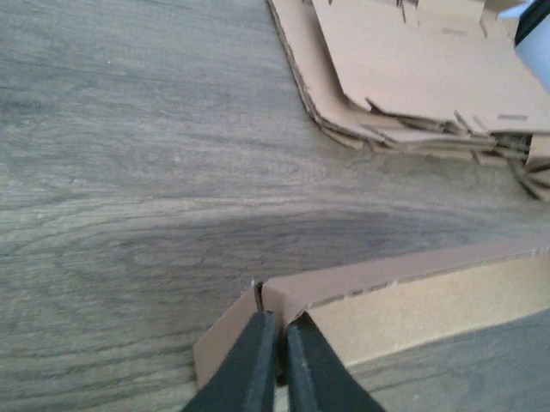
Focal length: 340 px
Report the depth value at point column 59, row 91. No need to be exact. Say it as you would aloud.
two hundred seventy-nine millimetres
Report the depth value at point column 35, row 96. No need to be exact. Say it as you would aloud.
two hundred sixty-eight millimetres
Report the depth value at point column 191, row 42. No need to be exact. Say it as you would aloud.
three hundred seventy-three millimetres
Report the depth value at point column 89, row 375. No need to be exact. Say it as you would aloud.
one hundred eighty-six millimetres
Report the depth value at point column 382, row 197. No need to be exact. Say it as you would aloud.
three hundred forty-six millimetres
Report the depth value at point column 432, row 378. No need to be exact. Say it as you would aloud.
two hundred fifty-seven millimetres
How far would I have to move to get from point column 5, row 311 to point column 89, row 375 in a straight line? No need to be exact. Say it as you would aloud.
sixty millimetres
Point column 5, row 311 is how far from the camera? No need to be exact. Say it as you would aloud.
one hundred eighty-eight millimetres
